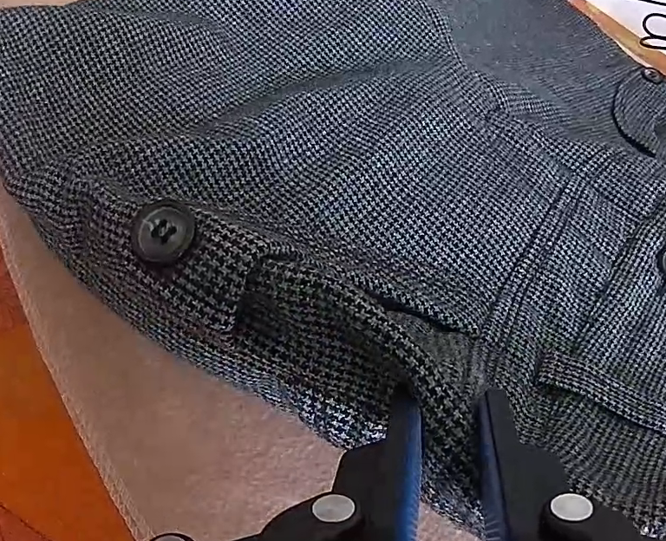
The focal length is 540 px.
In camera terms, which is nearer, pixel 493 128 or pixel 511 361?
pixel 511 361

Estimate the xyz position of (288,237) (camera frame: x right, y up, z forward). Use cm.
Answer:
(-1.5, 1.1, 18.0)

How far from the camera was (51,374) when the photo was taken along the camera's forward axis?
0.158 metres

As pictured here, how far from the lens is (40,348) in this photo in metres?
0.162

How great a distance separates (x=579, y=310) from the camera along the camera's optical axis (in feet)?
0.636

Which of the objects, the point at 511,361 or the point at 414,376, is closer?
the point at 414,376

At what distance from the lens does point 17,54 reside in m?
0.188

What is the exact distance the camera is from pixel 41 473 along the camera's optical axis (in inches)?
5.45

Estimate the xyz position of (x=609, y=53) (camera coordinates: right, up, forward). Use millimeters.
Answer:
(209, 174, 352)

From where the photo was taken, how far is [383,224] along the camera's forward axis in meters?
0.196

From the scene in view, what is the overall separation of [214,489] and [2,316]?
9.9cm

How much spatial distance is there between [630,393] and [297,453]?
0.122 m

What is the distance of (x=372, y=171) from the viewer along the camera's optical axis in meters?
0.206

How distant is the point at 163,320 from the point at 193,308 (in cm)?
1.8

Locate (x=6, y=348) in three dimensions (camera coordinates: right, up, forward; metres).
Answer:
(-0.116, -0.026, 0.160)

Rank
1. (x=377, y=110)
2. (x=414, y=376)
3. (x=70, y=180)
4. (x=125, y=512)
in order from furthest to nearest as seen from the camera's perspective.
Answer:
(x=377, y=110) > (x=70, y=180) > (x=125, y=512) > (x=414, y=376)

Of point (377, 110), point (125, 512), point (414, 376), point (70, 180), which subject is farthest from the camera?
point (377, 110)

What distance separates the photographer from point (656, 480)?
0.474 feet

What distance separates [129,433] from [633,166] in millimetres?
251

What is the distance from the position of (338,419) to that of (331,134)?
0.402 feet

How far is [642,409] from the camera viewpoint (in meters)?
0.167

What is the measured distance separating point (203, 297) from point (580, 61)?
13.03 inches

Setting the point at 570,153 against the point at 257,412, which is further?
the point at 570,153
